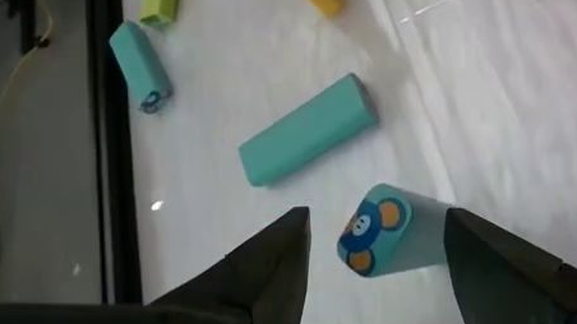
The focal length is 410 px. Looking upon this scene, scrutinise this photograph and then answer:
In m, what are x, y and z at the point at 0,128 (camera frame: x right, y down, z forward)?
(-1.840, -0.219, 2.821)

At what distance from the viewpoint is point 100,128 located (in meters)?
0.32

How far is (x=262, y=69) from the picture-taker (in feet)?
0.82

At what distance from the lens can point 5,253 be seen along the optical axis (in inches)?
97.40

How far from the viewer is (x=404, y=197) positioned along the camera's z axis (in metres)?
0.11

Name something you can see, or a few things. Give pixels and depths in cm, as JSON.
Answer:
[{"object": "teal block", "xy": [378, 232], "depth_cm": 10.9}]

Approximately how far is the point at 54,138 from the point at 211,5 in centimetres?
243.8

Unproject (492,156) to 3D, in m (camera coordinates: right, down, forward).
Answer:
(0.085, -0.002, 0.165)

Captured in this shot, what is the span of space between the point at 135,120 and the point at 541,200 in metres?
0.27

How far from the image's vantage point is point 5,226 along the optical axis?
99.87 inches

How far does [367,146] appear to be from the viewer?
0.20m

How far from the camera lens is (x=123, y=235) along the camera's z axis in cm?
29.0

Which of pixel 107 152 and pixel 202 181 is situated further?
pixel 107 152

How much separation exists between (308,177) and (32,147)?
2741 millimetres

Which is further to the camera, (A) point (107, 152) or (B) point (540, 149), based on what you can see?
(A) point (107, 152)

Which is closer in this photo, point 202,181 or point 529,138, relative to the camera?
point 529,138

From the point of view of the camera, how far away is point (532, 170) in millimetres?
155

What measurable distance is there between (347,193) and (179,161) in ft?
0.41
